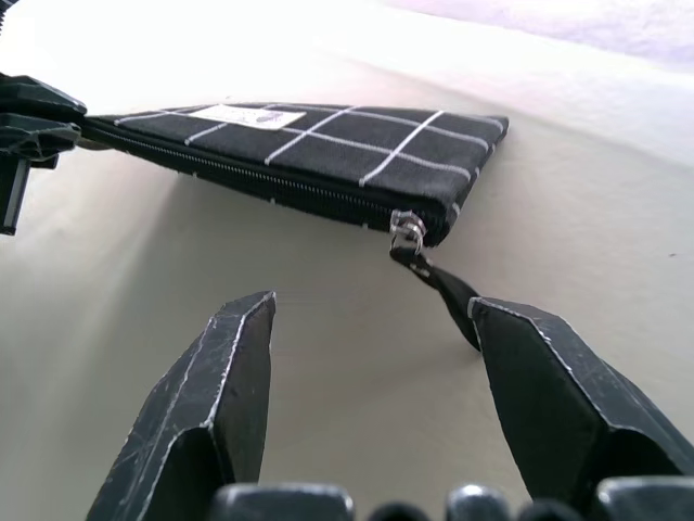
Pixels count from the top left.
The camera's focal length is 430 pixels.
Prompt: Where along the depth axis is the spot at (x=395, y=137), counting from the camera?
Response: 17.3 cm from the camera.

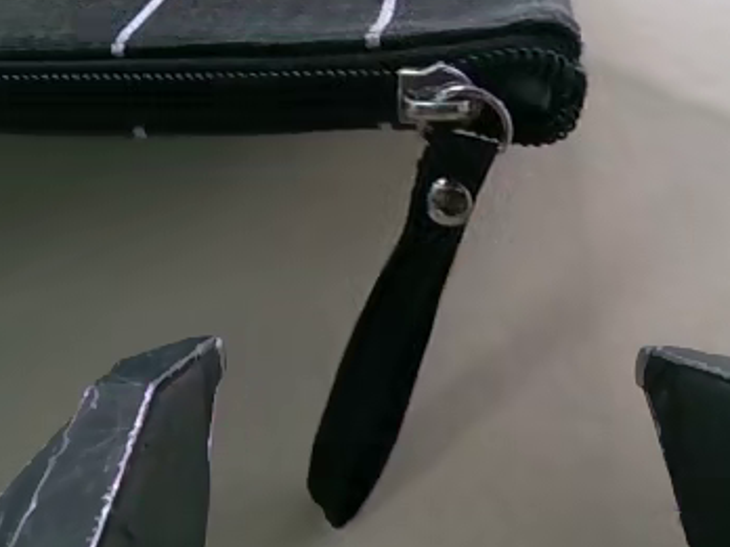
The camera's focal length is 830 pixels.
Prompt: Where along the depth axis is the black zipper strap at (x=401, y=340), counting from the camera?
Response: 12.4 cm from the camera.

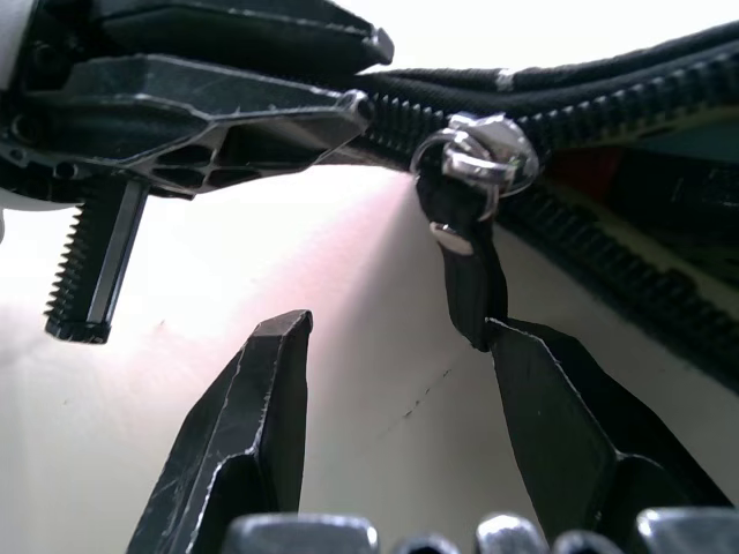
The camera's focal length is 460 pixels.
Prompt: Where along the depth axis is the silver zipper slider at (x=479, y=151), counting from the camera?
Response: 7.5 cm from the camera.

